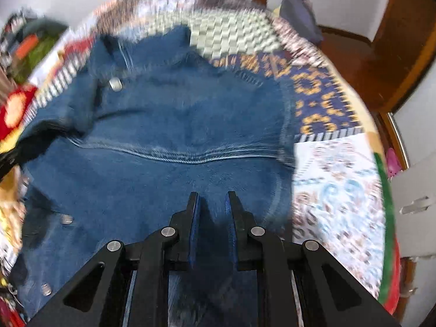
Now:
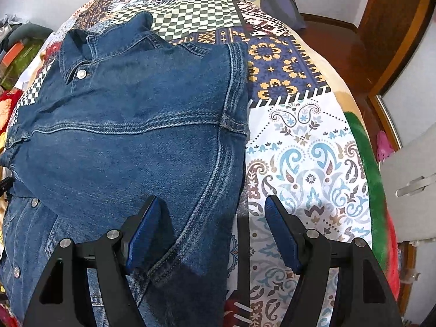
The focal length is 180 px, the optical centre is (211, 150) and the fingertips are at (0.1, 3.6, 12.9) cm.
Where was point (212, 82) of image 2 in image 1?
[269, 117]
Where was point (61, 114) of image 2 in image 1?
[97, 129]
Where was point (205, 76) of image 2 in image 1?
[260, 109]
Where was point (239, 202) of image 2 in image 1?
[287, 227]
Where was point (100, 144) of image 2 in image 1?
[149, 170]
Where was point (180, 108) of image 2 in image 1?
[243, 141]
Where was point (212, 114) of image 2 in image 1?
[272, 149]
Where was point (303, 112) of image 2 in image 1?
[340, 150]
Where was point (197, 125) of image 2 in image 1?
[260, 157]
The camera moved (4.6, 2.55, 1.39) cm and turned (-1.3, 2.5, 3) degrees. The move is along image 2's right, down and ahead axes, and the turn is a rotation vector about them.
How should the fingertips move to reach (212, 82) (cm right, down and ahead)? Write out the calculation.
Same point in image 1: (269, 117)
Lens distortion: small
With the camera's turn undone = (269, 117) rotated by (1.3, -2.5, -3) degrees = (259, 110)
Shift in x = 259 - 212 = 47 px
Pixels from centre = 259 - 211 = 48 px
Depth = (focal length * move right - pixels from centre * move ahead) / shift = (180 * 4.6 - 48 * 1.39) / 47 = (828 - 66.72) / 47 = 761.28 / 47 = 16.2 cm
Right of the camera: about 0.0 cm
Down from the camera: about -6.5 cm
Offset = (right, down, depth) - fingertips = (0.0, -6.5, 16.2) - (0.1, 3.6, 12.9) = (-0.1, -10.1, 3.3) cm
Between the fingers? no
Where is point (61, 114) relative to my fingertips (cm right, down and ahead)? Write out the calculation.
Same point in image 1: (97, 129)
Lens distortion: too large to triangulate
Estimated depth: about 19.2 cm
Right of the camera: about -22.1 cm
Down from the camera: about -5.3 cm
Offset = (right, down, depth) - fingertips = (-22.1, -5.3, 19.2) - (0.1, 3.6, 12.9) = (-22.2, -8.9, 6.3) cm
Between the fingers? no
